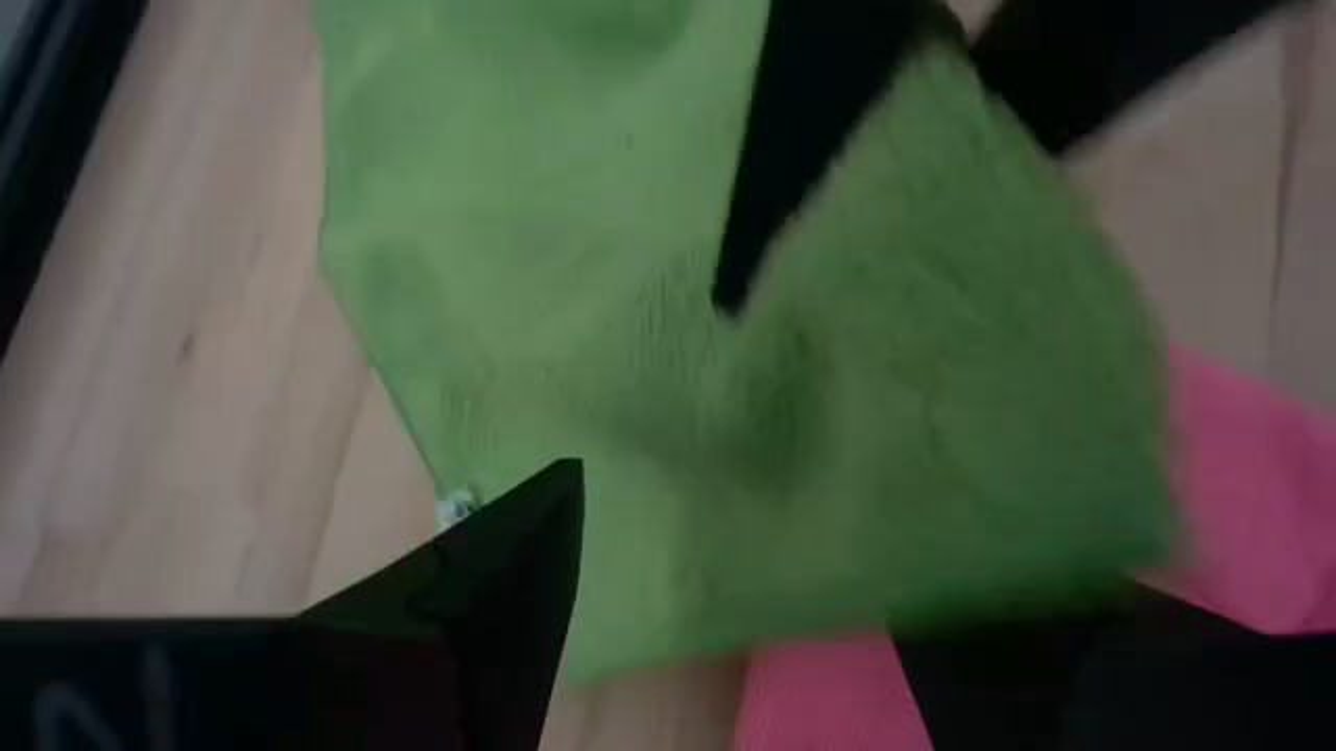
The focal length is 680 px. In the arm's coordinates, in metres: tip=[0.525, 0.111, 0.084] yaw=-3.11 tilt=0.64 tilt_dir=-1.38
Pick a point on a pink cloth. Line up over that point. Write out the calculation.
Pink cloth: at (827, 699)
Going straight down, the gripper lands at: (745, 530)
Gap right in the picture ≈ 0.021 m
Gap up in the picture ≈ -0.044 m
Picture right, in the arm's axes = (cos(yaw), sin(yaw)) = (cos(-3.11), sin(-3.11)) = (-1.000, -0.032)
Picture up, in the arm's axes = (-sin(yaw), cos(yaw)) = (0.032, -1.000)
Move = gap right · picture right + gap up · picture up = 0.021 · (-1.000, -0.032) + (-0.044) · (0.032, -1.000) = (-0.022, 0.043) m
New position = tip + move = (0.525, 0.111) + (-0.022, 0.043) = (0.503, 0.154) m
Length of the move = √((-0.022)² + 0.043²) = 0.048 m
Lined up before the move (within 0.02 m)? 0.048 ≥ 0.02, so no
